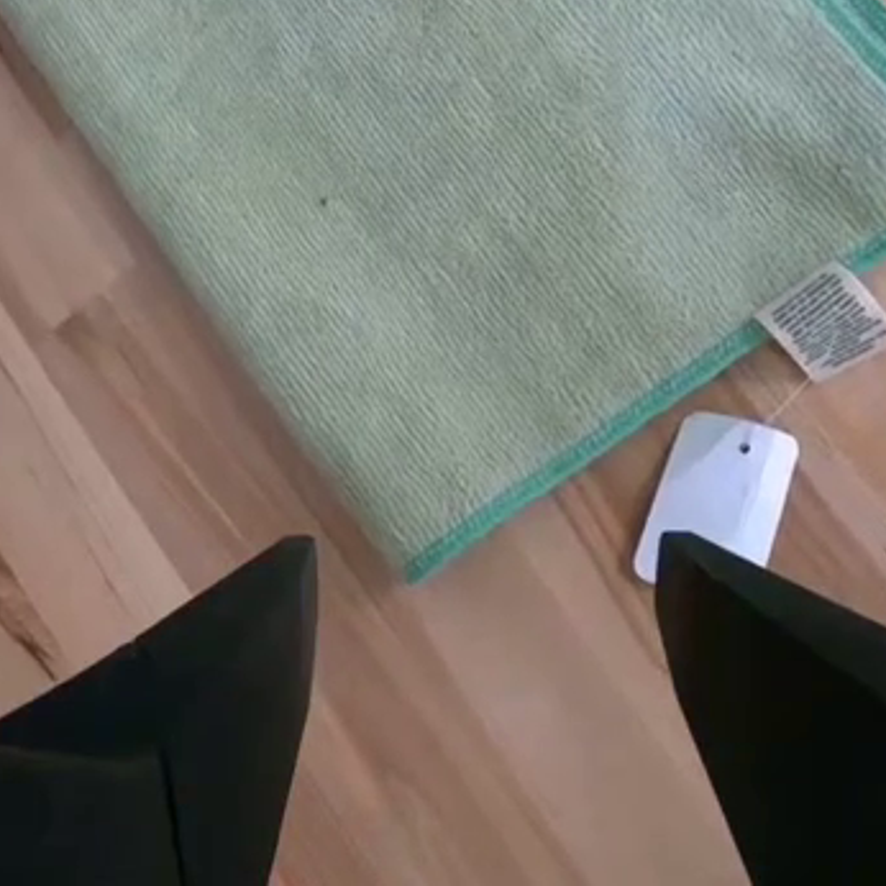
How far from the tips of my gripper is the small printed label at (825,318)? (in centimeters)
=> 16.7
